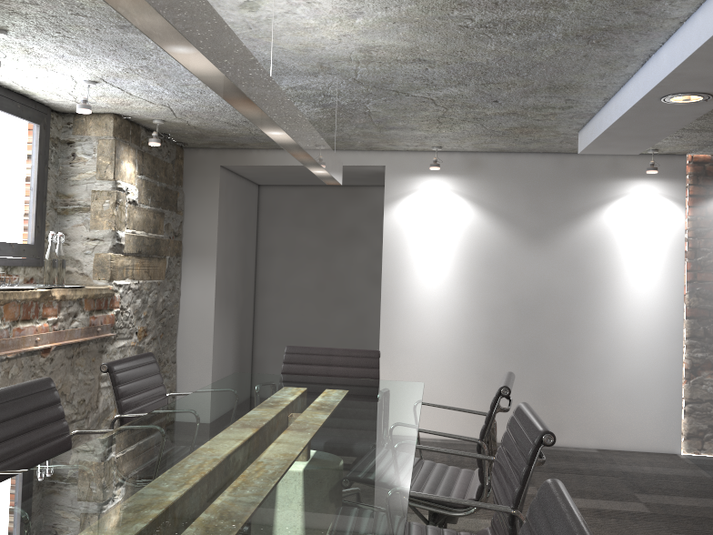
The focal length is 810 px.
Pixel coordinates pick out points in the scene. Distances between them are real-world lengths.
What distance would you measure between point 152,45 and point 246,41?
16.9 inches

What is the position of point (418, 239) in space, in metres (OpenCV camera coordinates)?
(0.47, -0.21, 6.10)

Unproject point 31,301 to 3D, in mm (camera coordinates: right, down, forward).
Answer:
(-1602, 168, 3924)

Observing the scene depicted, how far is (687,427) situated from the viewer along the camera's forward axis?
5.77 meters

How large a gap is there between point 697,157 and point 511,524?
439cm

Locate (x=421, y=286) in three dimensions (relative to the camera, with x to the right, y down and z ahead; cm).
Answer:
(49, 14, 609)

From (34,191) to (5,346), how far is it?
1.32 meters

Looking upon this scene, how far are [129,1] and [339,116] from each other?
3.61m

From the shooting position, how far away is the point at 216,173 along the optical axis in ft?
20.5

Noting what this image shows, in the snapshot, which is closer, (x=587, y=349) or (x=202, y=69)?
(x=202, y=69)

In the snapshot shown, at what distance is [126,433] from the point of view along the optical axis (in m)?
2.38

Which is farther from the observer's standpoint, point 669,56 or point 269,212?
point 269,212

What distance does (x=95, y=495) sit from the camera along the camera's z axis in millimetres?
1733

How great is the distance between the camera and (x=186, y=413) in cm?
275

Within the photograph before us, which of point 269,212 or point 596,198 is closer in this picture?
point 596,198

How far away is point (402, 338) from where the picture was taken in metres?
6.10

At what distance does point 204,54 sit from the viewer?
1.57 meters

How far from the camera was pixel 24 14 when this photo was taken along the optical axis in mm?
3005

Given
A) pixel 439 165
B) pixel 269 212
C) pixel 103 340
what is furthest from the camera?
pixel 269 212

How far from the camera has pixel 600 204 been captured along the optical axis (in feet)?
19.6

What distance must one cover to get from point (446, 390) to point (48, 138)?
3.30m

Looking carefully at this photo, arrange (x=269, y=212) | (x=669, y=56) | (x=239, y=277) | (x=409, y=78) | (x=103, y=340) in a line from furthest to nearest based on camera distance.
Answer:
(x=269, y=212)
(x=239, y=277)
(x=103, y=340)
(x=409, y=78)
(x=669, y=56)

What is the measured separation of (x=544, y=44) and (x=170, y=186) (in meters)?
3.47
